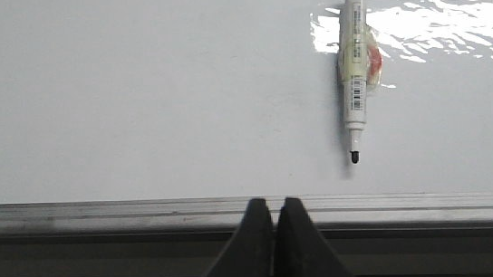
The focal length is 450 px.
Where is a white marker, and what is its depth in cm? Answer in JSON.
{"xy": [352, 57], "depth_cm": 29.4}
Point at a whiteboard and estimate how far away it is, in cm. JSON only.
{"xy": [161, 35], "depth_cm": 33.3}
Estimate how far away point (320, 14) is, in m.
0.334
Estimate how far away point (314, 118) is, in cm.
30.7
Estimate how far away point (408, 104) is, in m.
0.308
